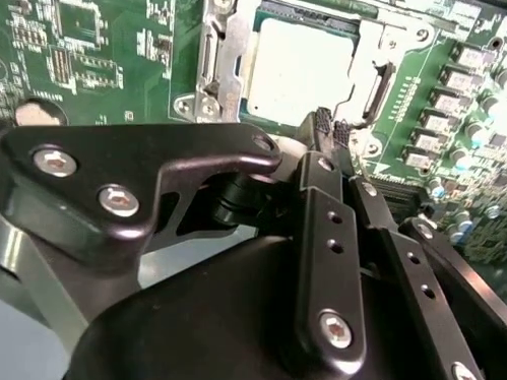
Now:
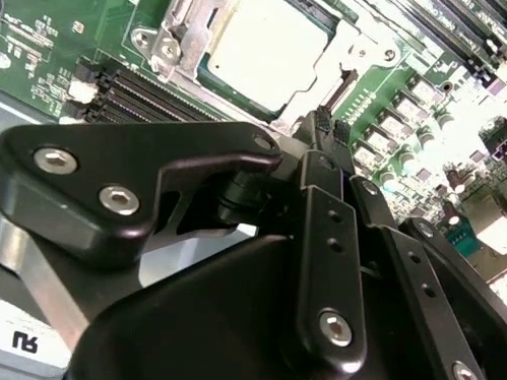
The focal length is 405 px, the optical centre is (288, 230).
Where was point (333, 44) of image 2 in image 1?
[360, 46]
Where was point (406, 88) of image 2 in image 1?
[451, 61]
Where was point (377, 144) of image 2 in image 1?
[437, 126]
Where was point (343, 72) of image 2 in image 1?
[379, 69]
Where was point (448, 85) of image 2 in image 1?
[497, 41]
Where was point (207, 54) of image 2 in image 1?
[244, 99]
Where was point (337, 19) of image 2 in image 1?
[358, 21]
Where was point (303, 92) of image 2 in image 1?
[345, 102]
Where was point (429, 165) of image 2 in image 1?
[501, 128]
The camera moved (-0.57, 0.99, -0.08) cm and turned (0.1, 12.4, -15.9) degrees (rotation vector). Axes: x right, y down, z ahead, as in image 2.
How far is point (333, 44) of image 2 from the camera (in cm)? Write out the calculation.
Same point in image 1: (360, 46)
Lens distortion: small
With the camera's turn undone = (360, 46) rotated by (-0.1, -12.4, 15.9) degrees = (319, 66)
Parallax in y = 66 - 44 = 22 px
Pixels from centre = 66 - 230 = -164 px
Depth = (focal length * move down - pixels from centre * move ahead) / parallax = (405 * 0.99 - (-164) * (-0.08)) / 22 = (400.95 - 13.12) / 22 = 387.83 / 22 = 17.6 cm
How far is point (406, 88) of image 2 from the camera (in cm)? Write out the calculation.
Same point in image 1: (451, 61)
Lens distortion: small
With the camera's turn undone = (451, 61) rotated by (-0.1, -12.4, 15.9) degrees = (393, 109)
Parallax in y = 109 - 88 = 21 px
Pixels from centre = 109 - 230 = -121 px
Depth = (focal length * move down - pixels from centre * move ahead) / parallax = (405 * 0.99 - (-121) * (-0.08)) / 21 = (400.95 - 9.68) / 21 = 391.27 / 21 = 18.6 cm
